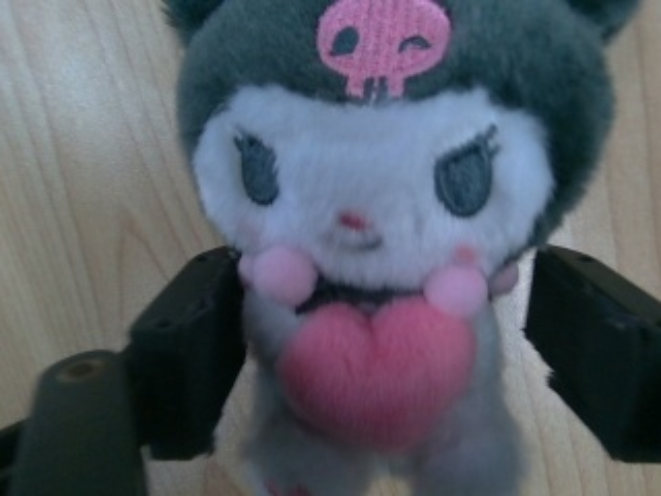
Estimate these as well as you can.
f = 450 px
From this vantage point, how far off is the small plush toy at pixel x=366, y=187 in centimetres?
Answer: 6.6 centimeters
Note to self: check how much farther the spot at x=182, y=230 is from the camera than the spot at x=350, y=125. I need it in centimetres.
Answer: 5.3 centimeters
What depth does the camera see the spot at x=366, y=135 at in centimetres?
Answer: 6.5 centimeters
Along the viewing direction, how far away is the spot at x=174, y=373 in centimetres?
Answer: 6.7 centimeters
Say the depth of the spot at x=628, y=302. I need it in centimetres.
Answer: 6.9 centimeters
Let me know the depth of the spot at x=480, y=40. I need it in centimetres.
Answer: 6.2 centimeters
